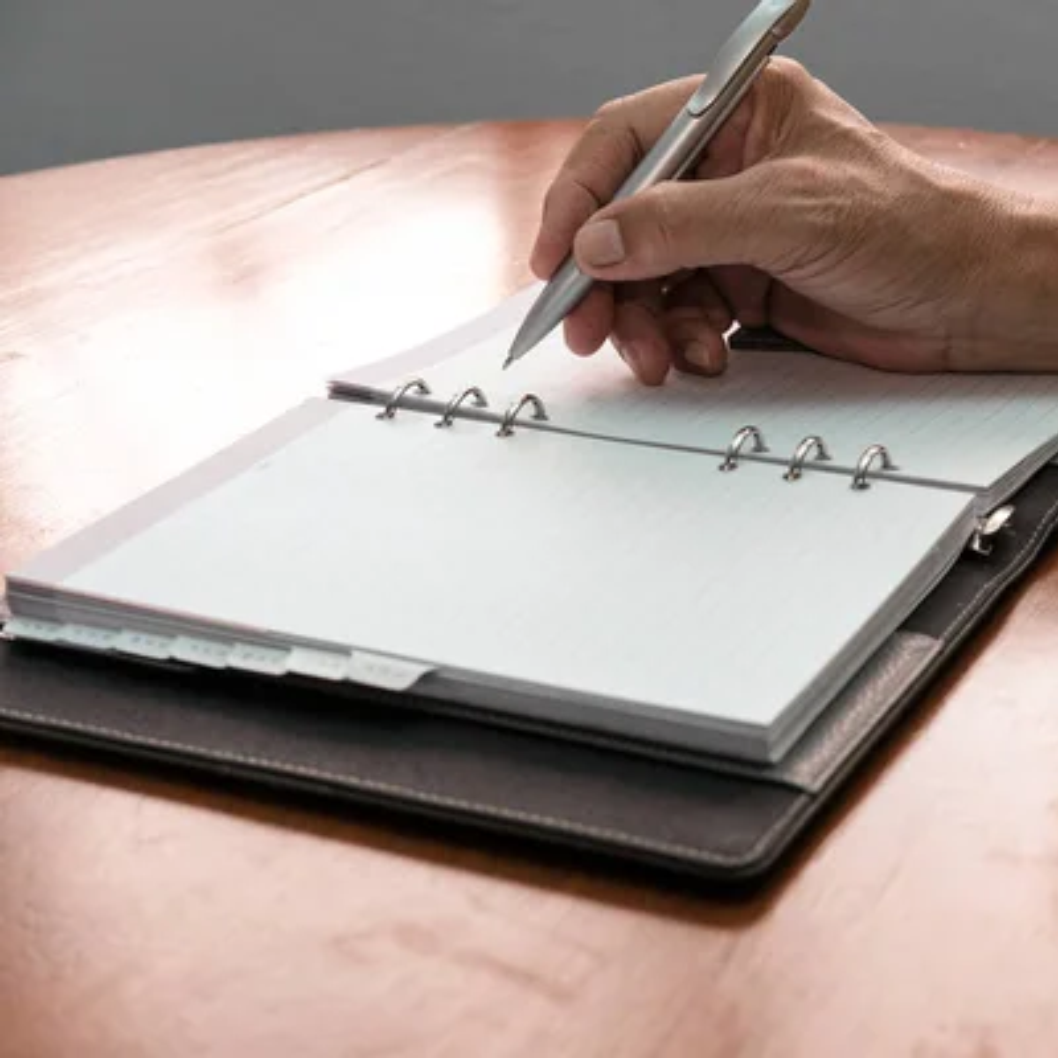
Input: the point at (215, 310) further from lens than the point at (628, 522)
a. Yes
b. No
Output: a
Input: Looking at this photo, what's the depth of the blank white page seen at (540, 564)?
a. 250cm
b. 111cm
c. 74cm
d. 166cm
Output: c
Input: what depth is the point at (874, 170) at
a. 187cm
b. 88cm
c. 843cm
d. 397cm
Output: b
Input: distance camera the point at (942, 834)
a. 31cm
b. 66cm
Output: b
